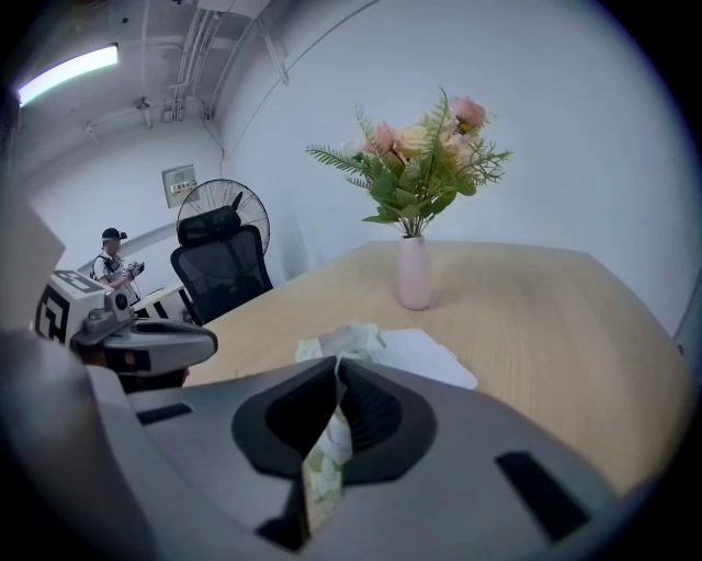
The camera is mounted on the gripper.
I need the actual distance from the point at 318,298 to the point at 373,274, not the on-screen one. (Unit: cm) Format: JSON
Answer: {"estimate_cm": 16.7}
Guess how far the point at 338,219 is from the lens. (Unit: cm) Format: JSON
Answer: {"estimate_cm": 99.8}
Seen from the camera, which is farther off, the point at 422,225 or the point at 223,253? Format: JSON
Answer: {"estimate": "point at 223,253"}
Quick one: depth of the point at 403,198, in cm? Format: JSON
Answer: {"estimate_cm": 18.5}
Depth to the point at 247,309, please. (Unit: cm) Format: JSON
Answer: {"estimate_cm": 41.0}
How far does the point at 373,274 lie from the point of view of this shot, in cm? Format: JSON
Answer: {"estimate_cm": 45.6}
